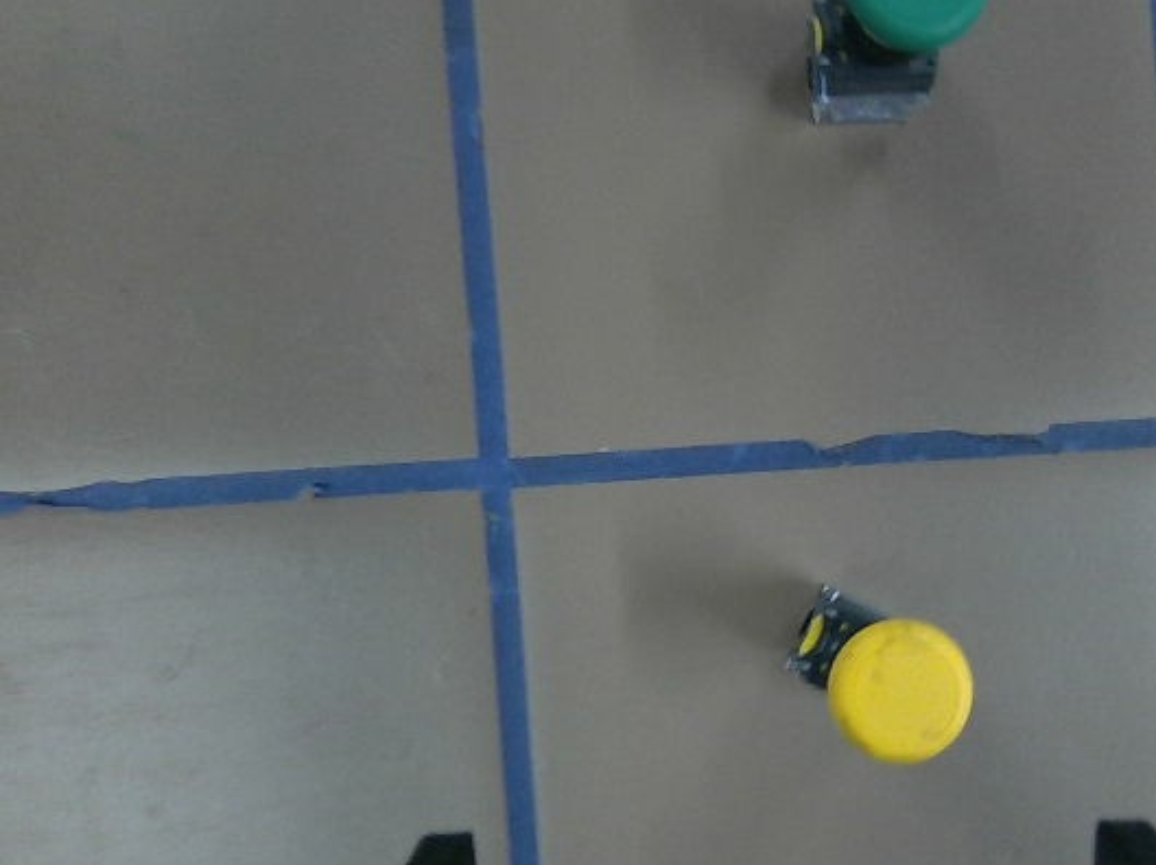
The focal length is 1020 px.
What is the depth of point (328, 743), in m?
0.335
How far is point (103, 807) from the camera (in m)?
0.332
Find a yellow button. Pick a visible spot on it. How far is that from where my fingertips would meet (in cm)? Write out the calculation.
Where the fingertips would meet: pixel (778, 850), depth ≈ 16.0 cm
Yellow button: pixel (901, 676), depth ≈ 26.7 cm
Ahead = object depth - fingertip depth = 26.7 - 16.0 = 10.7 cm
Right of the fingertips ≈ 4.0 cm
Down from the fingertips ≈ -0.7 cm
Total distance = √(ahead² + right² + down²) = √(10.7² + 4.0² + (-0.7)²) = 11.4 cm
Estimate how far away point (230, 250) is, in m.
0.327
